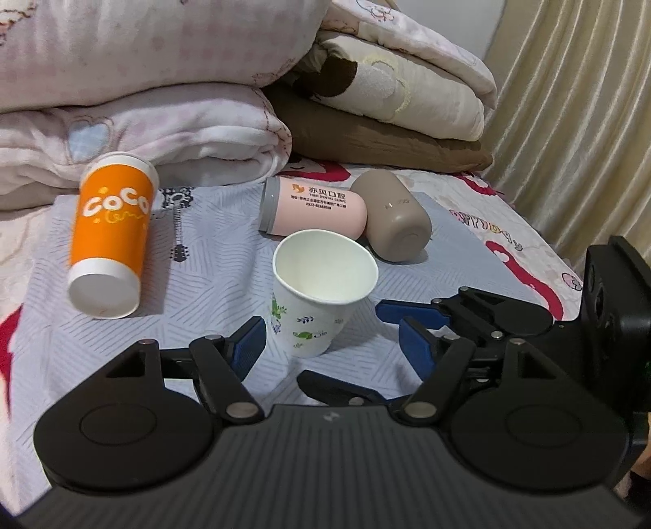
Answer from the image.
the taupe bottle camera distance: 31.1 cm
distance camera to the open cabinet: can't see any open cabinet
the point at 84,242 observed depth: 16.4 cm
